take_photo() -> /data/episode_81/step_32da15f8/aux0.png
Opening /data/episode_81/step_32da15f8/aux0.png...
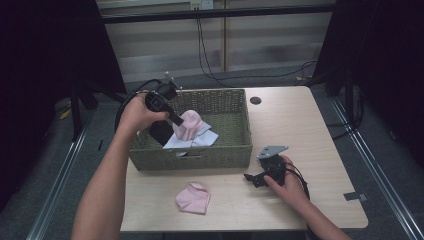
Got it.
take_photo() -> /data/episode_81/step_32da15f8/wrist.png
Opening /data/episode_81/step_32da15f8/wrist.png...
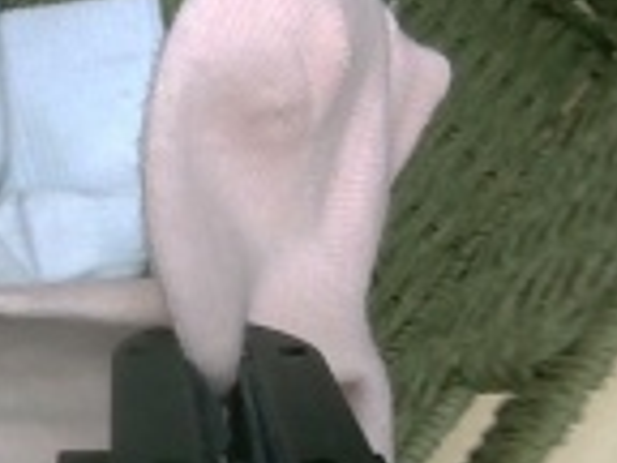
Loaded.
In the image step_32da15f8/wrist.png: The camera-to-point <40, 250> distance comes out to 0.237 m.
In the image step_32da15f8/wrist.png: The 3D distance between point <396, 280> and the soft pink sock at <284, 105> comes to 0.179 m.
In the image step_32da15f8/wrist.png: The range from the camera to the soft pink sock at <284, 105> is 0.122 m.
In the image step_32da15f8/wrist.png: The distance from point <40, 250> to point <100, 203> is 0.023 m.
